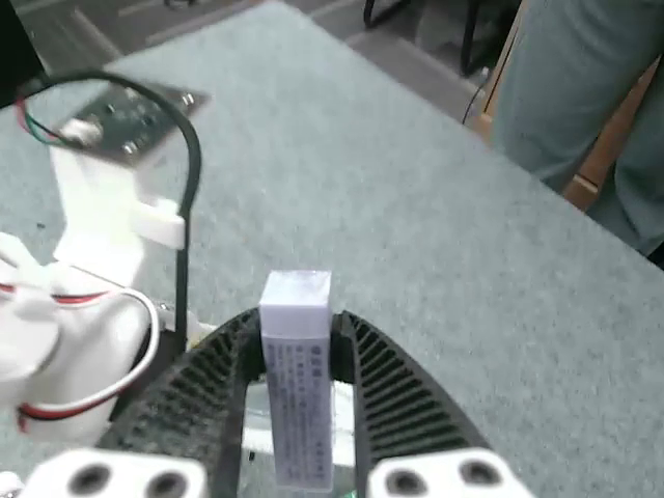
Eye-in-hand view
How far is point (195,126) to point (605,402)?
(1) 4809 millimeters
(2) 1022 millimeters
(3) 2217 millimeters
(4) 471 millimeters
4
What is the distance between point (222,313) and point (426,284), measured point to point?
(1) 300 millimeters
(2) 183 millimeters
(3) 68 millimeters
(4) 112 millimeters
2
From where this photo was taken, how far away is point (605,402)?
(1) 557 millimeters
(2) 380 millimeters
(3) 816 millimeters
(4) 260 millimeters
2
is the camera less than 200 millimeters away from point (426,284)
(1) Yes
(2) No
2
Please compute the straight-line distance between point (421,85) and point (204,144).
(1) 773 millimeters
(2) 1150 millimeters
2
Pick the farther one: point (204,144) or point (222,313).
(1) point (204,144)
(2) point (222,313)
1
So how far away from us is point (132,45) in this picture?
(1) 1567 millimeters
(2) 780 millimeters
1
